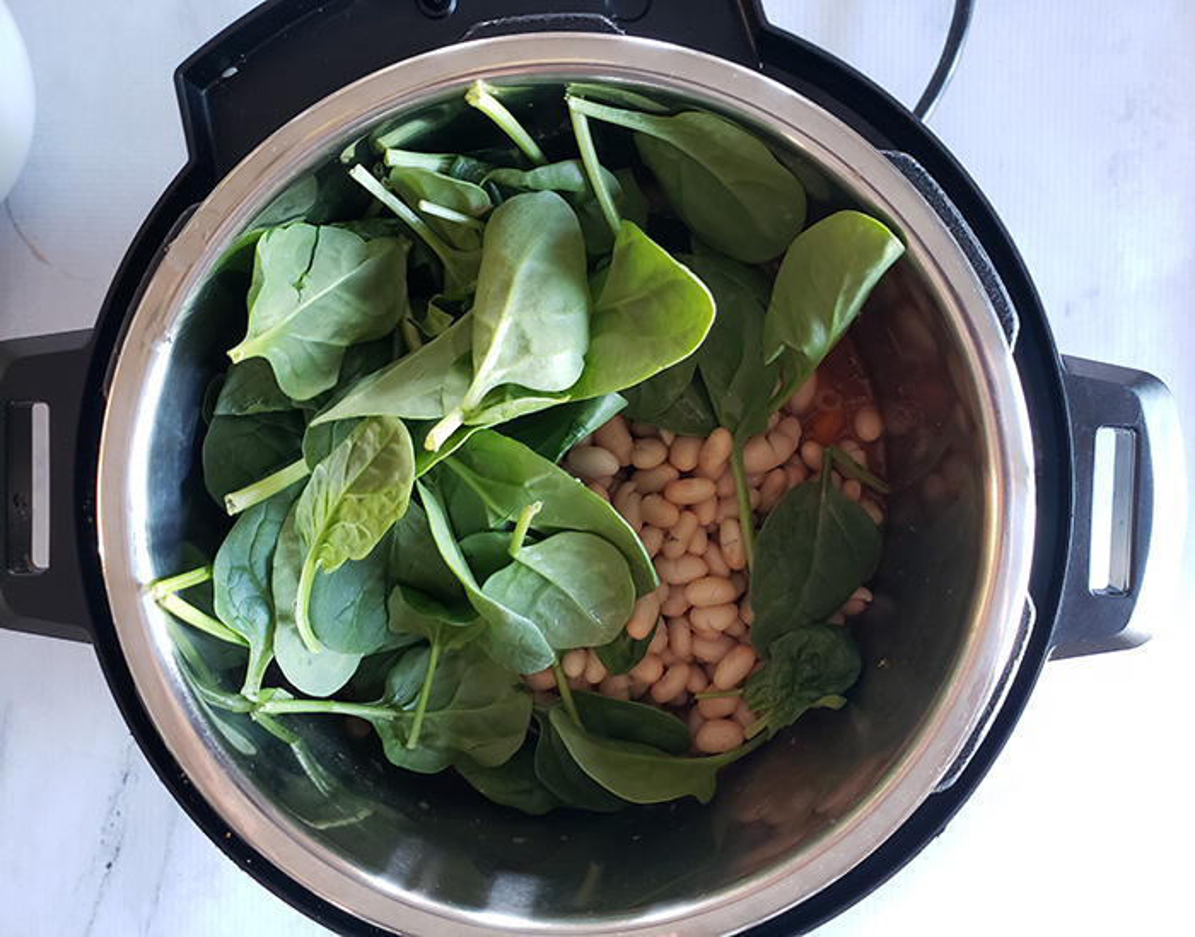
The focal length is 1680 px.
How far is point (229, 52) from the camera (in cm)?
47.5
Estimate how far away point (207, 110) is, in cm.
48.2
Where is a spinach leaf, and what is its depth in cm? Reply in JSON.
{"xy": [526, 304], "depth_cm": 45.5}
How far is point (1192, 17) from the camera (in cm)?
59.0
